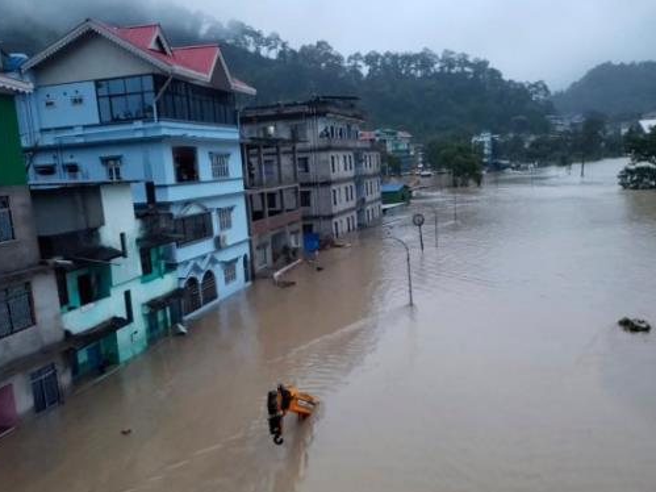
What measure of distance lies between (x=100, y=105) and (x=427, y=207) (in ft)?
146

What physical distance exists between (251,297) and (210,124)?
8.49 m

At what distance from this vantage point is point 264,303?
83.2 ft

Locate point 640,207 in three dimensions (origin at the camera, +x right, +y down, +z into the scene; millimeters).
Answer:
(28695, -3566, 50301)

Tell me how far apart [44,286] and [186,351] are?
607 centimetres

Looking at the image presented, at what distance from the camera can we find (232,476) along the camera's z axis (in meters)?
11.7

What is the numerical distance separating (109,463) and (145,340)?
776cm

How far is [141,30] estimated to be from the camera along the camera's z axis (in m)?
22.6

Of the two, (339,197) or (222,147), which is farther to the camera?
(339,197)

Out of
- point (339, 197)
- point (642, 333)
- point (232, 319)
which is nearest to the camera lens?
point (642, 333)

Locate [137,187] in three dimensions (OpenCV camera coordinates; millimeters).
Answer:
(-7799, -2393, 21869)

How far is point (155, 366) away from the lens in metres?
18.3

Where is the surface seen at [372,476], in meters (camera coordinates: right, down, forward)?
(0.93, 4.83, 11.36)

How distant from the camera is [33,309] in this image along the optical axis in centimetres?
1448

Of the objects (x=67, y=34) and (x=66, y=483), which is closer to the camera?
(x=66, y=483)

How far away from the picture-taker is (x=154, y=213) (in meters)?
20.4

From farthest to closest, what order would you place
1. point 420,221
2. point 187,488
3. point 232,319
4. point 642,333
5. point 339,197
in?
1. point 339,197
2. point 420,221
3. point 232,319
4. point 642,333
5. point 187,488

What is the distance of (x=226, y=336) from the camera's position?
2108 cm

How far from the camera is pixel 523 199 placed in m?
63.6

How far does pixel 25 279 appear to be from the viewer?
14146mm

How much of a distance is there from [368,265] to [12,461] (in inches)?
888

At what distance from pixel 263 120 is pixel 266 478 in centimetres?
3175
